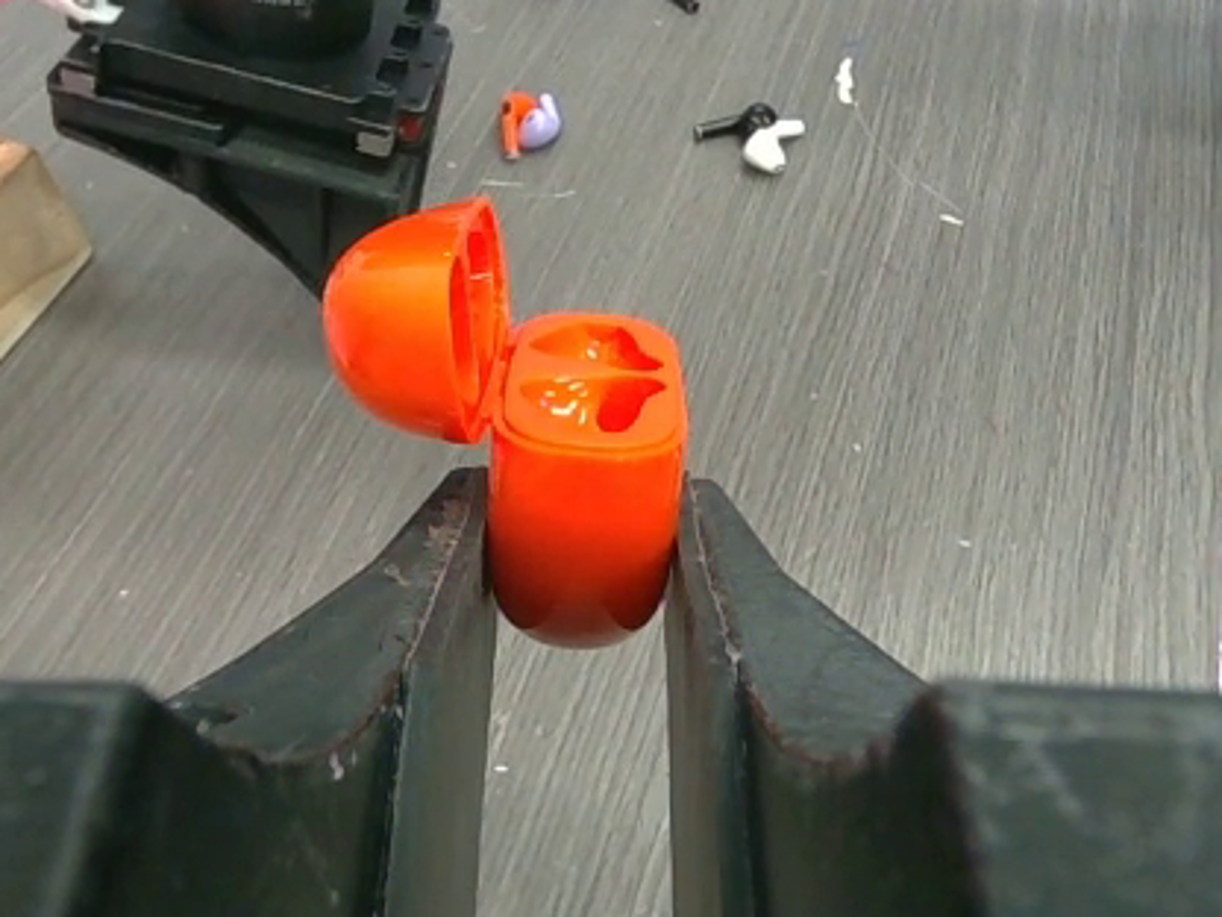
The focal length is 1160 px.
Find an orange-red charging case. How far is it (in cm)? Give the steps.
Pixel: (577, 392)
Endpoints: (408, 218), (664, 584)
Size in the image = √((664 - 408)² + (584 - 218)²) = 447 px
Physical size ≈ 4.8 cm
Distance = focal length × physical size / size in the image = 1160 × 4.8 / 447 = 12.5 cm
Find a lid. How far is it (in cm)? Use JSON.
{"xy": [421, 289], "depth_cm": 11.4}
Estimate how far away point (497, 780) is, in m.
0.298
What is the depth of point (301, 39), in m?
0.309
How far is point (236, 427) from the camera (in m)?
0.383
